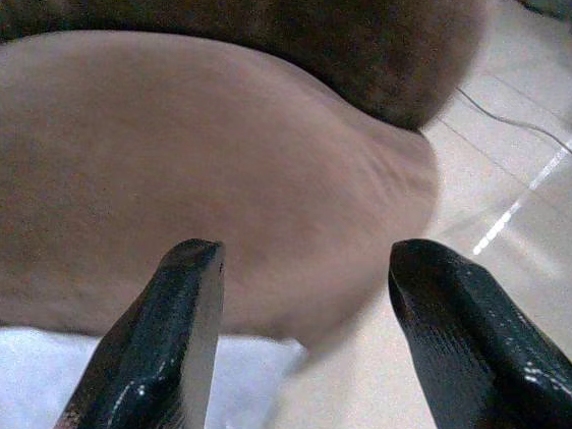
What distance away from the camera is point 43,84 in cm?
48.0

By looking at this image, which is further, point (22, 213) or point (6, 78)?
point (6, 78)

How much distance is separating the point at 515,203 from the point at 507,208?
1.68 inches

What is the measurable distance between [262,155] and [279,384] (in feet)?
0.790

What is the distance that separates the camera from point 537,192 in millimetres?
1233

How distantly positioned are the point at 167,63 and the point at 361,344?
58.5 centimetres

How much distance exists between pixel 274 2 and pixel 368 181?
0.361m

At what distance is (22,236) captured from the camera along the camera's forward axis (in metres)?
0.351

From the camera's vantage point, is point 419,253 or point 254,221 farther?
point 254,221

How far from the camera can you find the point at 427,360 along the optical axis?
8.2 cm

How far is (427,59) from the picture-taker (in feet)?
1.817

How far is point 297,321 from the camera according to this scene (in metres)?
0.420

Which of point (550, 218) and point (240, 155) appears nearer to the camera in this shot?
point (240, 155)

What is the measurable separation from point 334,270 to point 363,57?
0.338 metres

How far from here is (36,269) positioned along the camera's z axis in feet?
1.128

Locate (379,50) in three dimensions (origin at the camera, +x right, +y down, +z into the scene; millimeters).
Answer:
(129, -228, 583)

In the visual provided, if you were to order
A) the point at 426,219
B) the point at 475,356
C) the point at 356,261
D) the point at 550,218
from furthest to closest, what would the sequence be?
the point at 550,218 → the point at 426,219 → the point at 356,261 → the point at 475,356

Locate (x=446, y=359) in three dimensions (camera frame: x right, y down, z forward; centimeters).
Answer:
(2.8, 2.5, 7.3)

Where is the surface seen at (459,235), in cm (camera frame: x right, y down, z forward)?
(42.7, 5.3, 103.2)

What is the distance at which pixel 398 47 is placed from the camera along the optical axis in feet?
1.849

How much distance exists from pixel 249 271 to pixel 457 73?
39.9 centimetres

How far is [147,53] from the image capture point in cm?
59.1

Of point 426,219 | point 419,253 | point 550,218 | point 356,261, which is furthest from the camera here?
point 550,218
